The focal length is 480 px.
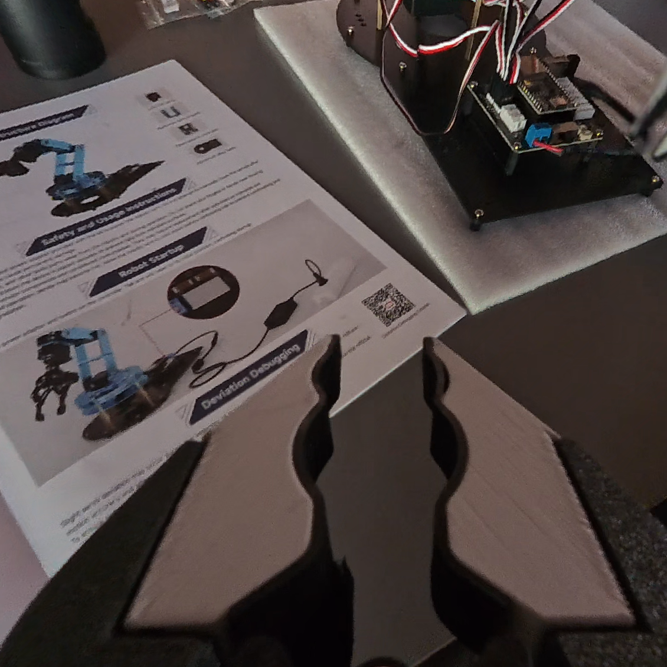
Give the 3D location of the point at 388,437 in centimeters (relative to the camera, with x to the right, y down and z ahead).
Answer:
(2.6, 4.8, 20.5)

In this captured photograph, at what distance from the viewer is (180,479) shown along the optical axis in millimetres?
86

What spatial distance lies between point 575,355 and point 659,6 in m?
0.406

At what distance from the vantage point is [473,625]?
0.065 metres

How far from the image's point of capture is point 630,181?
11.13 inches

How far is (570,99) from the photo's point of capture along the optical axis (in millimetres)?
277

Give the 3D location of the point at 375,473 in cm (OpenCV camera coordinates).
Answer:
(1.9, 6.2, 19.6)

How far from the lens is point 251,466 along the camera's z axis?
87mm

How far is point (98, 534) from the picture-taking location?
7.6 centimetres

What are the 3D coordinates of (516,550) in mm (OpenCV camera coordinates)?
(28, 33, 66)

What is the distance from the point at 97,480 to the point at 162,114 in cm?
24.3

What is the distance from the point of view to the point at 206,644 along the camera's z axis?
0.190ft

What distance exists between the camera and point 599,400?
212mm

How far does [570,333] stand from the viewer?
23.4cm
